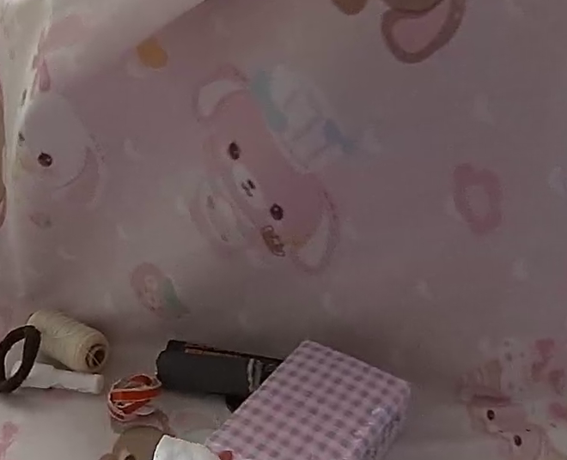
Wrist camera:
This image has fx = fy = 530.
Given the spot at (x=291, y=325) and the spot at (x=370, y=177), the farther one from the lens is the spot at (x=291, y=325).
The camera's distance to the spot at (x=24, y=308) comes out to 27 centimetres.
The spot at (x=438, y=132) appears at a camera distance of 18 centimetres.
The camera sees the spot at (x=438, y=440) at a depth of 21 centimetres.
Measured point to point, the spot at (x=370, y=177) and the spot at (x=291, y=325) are 8 centimetres apart.
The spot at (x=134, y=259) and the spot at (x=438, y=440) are 16 centimetres apart.
